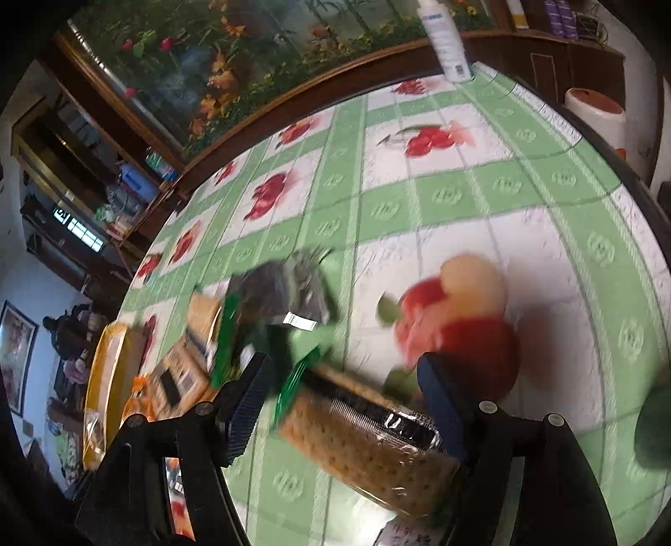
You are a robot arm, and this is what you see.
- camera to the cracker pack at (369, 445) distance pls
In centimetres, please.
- 10.0 cm
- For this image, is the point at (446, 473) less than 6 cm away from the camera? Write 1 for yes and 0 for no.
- 0
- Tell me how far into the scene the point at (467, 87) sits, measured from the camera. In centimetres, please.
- 24.1 cm
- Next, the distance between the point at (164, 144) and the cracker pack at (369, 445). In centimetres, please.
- 165.4 cm
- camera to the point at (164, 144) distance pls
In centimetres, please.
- 103.7 cm
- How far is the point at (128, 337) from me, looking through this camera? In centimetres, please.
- 26.6 cm
